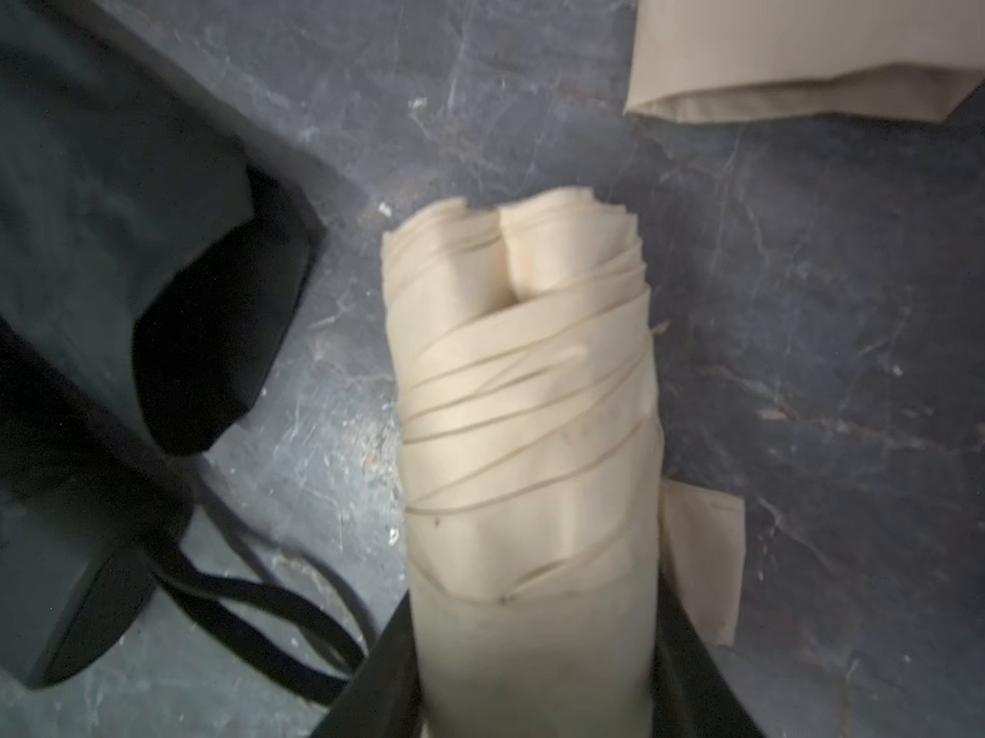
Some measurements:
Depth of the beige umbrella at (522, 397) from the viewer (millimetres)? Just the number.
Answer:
60
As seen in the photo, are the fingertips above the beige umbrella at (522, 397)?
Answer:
no
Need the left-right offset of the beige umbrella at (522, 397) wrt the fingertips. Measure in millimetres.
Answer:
left: 1
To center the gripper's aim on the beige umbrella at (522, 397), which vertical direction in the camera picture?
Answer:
up
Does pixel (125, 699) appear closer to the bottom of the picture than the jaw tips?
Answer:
yes
